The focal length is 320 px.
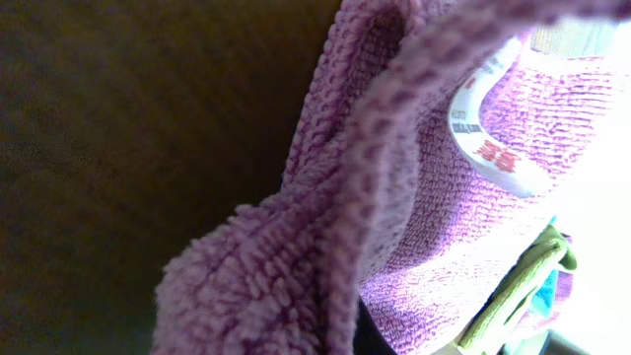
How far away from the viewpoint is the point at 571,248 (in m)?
0.423

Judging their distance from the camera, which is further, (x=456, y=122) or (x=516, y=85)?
(x=516, y=85)

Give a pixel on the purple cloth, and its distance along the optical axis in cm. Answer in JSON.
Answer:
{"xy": [423, 197], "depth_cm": 14.2}

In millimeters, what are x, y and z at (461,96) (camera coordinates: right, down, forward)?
(61, -35, 136)

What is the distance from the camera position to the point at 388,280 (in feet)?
0.470

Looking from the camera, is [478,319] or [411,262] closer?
[411,262]

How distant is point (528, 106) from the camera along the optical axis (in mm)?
163

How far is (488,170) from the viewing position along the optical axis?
0.471ft

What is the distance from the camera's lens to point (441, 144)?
0.140 meters

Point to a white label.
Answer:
(488, 138)

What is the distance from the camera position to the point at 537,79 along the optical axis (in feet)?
0.531

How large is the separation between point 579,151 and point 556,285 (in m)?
0.489

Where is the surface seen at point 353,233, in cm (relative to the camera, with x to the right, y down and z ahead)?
(0.7, 1.2, 6.8)

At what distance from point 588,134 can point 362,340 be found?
178 mm

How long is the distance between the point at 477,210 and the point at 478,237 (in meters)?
0.014

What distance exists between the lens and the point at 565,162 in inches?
6.54

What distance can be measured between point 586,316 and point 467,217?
1.133 m

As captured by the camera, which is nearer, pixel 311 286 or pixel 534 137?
pixel 311 286

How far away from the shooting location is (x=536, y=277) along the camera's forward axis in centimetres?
40.1
